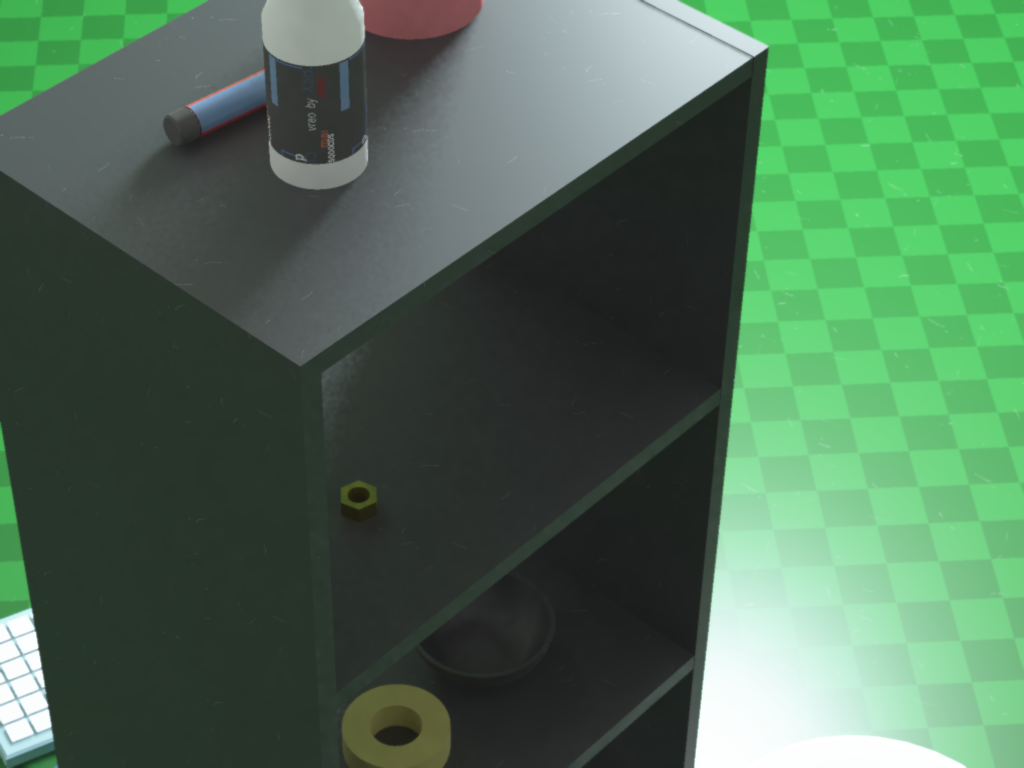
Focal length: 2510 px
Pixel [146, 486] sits 1.3 meters from the camera.
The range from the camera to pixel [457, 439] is 1.4 meters.
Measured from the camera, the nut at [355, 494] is 1.4 meters away.
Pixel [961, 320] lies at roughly 2.2 meters from the camera.
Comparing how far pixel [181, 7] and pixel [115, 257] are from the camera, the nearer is pixel [115, 257].
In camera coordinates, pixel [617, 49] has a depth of 1.3 meters.
